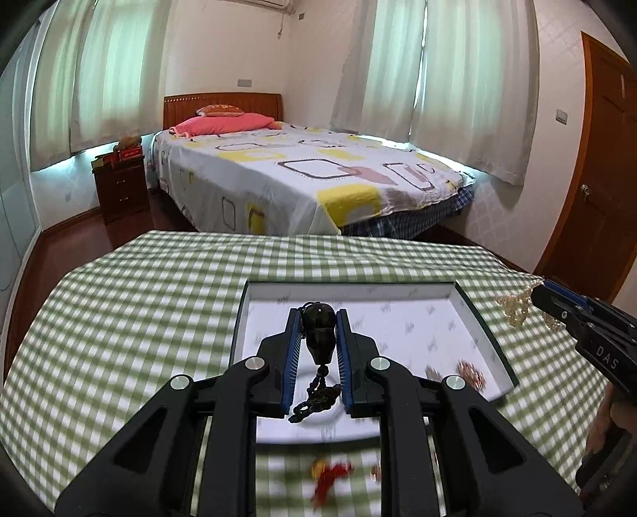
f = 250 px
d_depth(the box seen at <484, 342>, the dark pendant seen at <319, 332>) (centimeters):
16.3
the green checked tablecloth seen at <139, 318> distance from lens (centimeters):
27.1
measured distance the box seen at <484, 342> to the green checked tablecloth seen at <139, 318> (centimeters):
48.9
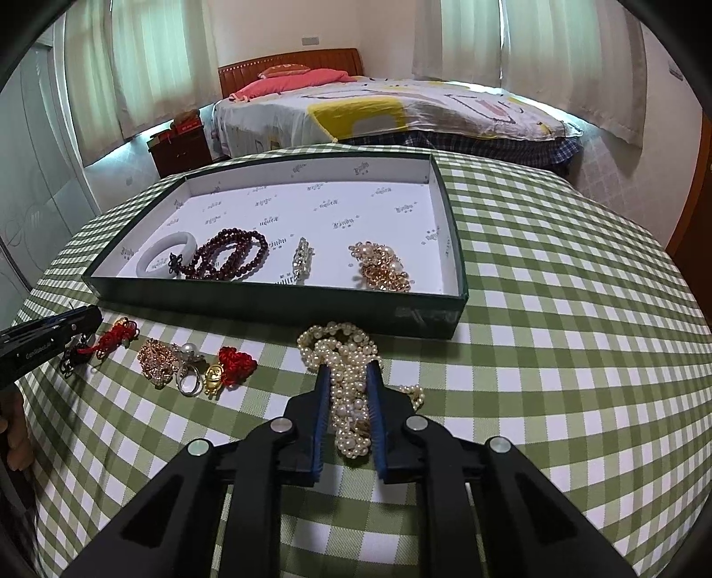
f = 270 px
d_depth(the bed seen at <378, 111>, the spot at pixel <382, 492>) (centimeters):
36.7
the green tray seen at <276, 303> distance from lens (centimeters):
14.1
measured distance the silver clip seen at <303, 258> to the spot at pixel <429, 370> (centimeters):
11.4
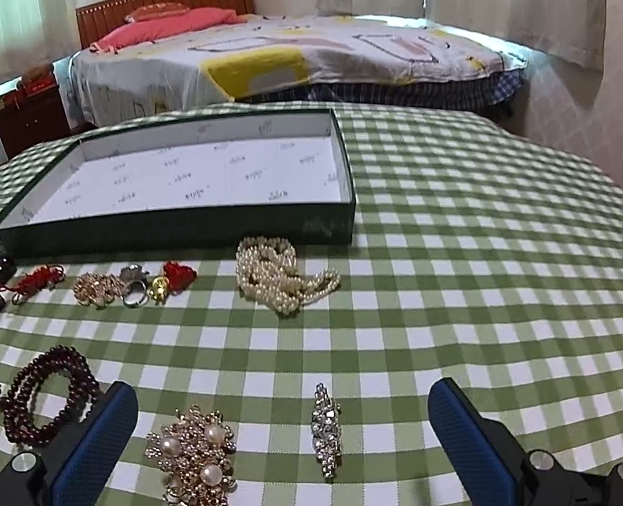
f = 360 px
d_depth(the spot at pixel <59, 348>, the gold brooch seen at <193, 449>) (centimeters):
3.9
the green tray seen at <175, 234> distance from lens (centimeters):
24.2
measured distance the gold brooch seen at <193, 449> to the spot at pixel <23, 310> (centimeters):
18.8
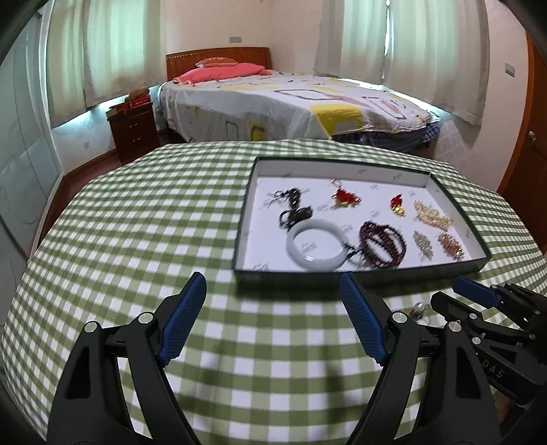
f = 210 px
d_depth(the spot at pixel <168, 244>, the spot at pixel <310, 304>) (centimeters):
5.1
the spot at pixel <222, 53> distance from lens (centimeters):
184.6
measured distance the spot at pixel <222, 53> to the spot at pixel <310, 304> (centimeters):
271.3
